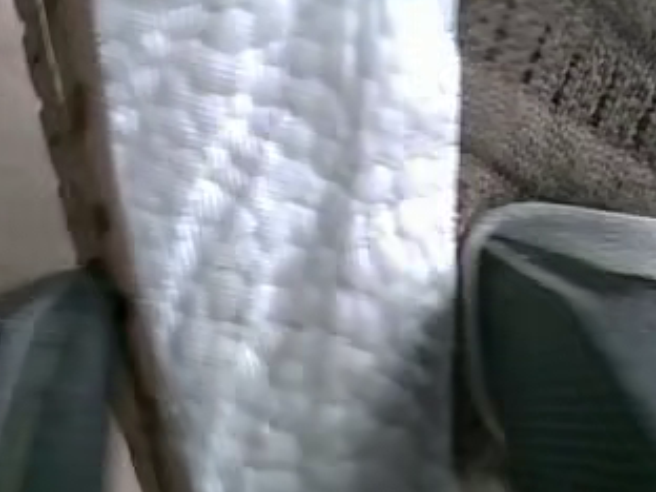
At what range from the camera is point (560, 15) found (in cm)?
10.2

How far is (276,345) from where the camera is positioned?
0.088 metres

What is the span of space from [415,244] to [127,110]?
3.4 cm

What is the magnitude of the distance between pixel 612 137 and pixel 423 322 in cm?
3.6

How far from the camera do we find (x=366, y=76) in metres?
0.083

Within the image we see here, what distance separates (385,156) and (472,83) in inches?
0.73

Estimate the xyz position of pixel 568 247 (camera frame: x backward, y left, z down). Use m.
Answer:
(-0.104, -0.029, 0.000)

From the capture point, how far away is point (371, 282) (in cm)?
9.0

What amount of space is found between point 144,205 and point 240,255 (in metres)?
0.012

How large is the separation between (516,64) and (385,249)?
0.098 ft

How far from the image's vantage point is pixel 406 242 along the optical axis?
0.301 ft

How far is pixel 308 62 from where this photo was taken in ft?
0.266

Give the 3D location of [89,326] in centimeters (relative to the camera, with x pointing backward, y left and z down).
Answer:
(-8.1, 2.4, 0.8)

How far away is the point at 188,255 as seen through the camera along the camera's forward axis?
84 millimetres

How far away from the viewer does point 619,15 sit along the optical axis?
10.4 centimetres

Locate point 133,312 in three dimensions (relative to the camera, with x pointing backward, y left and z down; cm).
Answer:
(-8.3, 2.0, 0.7)

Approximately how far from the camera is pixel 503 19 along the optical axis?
10.1 centimetres
